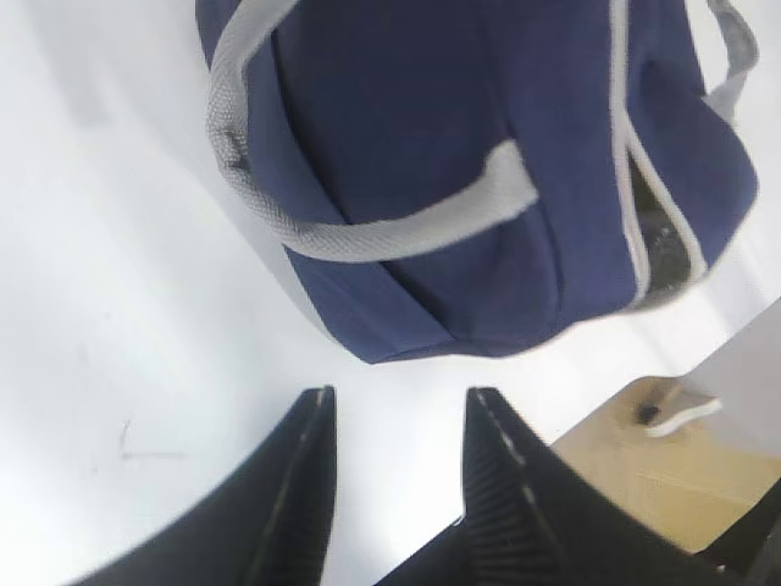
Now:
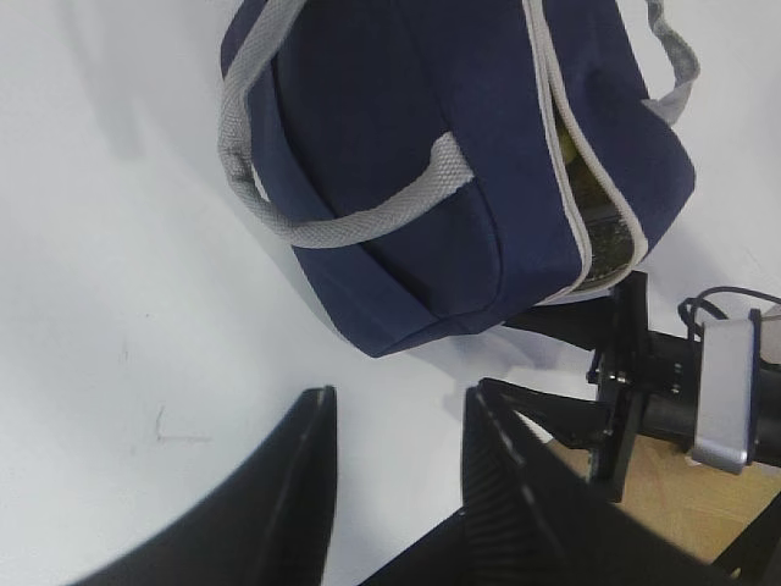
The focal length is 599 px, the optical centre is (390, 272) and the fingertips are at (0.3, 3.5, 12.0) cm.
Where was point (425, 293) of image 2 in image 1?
[443, 311]
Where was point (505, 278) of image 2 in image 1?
[563, 315]
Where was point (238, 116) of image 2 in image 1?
[233, 90]
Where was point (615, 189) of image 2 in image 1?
[673, 205]
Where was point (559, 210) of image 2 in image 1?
[620, 231]
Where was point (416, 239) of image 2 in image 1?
[450, 257]
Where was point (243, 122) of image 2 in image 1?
[239, 98]
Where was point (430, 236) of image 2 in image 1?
[468, 255]
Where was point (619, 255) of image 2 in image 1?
[663, 273]
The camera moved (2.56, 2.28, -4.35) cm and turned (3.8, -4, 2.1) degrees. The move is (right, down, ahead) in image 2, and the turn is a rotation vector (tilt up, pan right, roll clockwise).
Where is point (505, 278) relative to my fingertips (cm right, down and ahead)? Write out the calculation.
Same point in image 1: (563, 315)
Lens distortion: small
Corrected for the turn = (563, 315) rotated by (-3.8, 4, -2.1) degrees = (613, 349)
Disparity in x = 613 − 505 = 108 px
Pixels from centre = 613 − 390 = 223 px
Depth = (focal length × move right − pixels from centre × move ahead) ÷ disparity = (599 × 2.56 − 223 × (-4.35)) ÷ 108 = (1533.44 − (-970.05)) ÷ 108 = 2503.49 ÷ 108 = 23.2 cm
Right of the camera = (x − centre x) × depth ÷ focal length = (505 − 390) × 23.2 ÷ 599 = 4.5 cm
Down from the camera = (y − centre y) × depth ÷ focal length = (278 − 272) × 23.2 ÷ 599 = 0.2 cm
Offset = (right, down, depth) − fingertips = (4.5, 0.2, 23.2) − (0.3, 3.5, 12.0) = (4.2, -3.3, 11.2) cm
Would the fingertips close on that exact spot? no
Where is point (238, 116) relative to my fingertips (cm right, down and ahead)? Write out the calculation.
Same point in image 1: (233, 90)
Lens distortion: small
Corrected for the turn = (233, 90) rotated by (-3.8, 4, -2.1) degrees = (274, 140)
Disparity in x = 274 − 238 = 36 px
Pixels from centre = 274 − 390 = -116 px
Depth = (focal length × move right − pixels from centre × move ahead) ÷ disparity = (599 × 2.56 − (-116) × (-4.35)) ÷ 36 = (1533.44 − 504.6) ÷ 36 = 1028.84 ÷ 36 = 28.6 cm
Right of the camera = (x − centre x) × depth ÷ focal length = (238 − 390) × 28.6 ÷ 599 = -7.3 cm
Down from the camera = (y − centre y) × depth ÷ focal length = (116 − 272) × 28.6 ÷ 599 = -7.4 cm
Offset = (right, down, depth) − fingertips = (-7.3, -7.4, 28.6) − (0.3, 3.5, 12.0) = (-7.6, -10.9, 16.6) cm
Would the fingertips close on that exact spot? no
